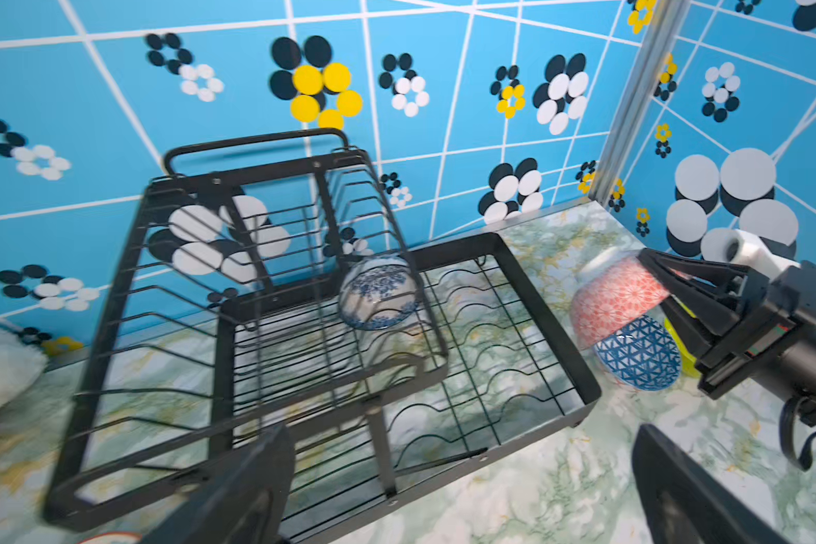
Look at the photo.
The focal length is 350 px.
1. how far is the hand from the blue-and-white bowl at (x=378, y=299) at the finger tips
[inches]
13.1 in
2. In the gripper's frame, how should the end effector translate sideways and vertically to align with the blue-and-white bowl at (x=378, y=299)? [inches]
3.6 in to the left, 6.0 in down
